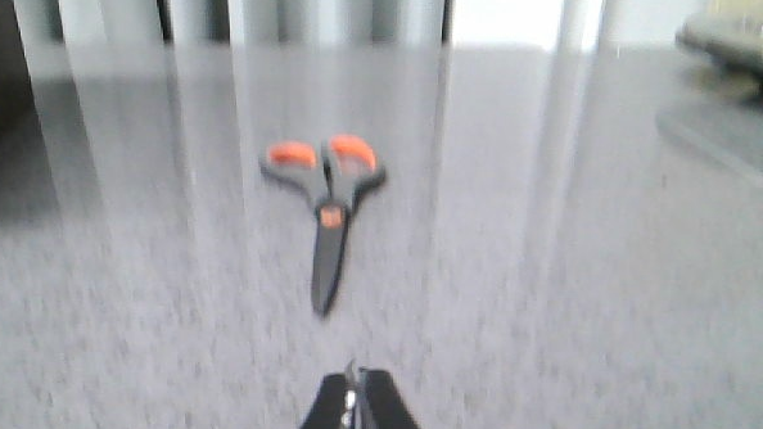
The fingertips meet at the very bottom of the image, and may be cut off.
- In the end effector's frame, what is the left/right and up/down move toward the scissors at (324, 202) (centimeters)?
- 1.5 cm left, 2.6 cm down.
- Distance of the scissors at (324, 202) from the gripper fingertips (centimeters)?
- 22.9 cm.
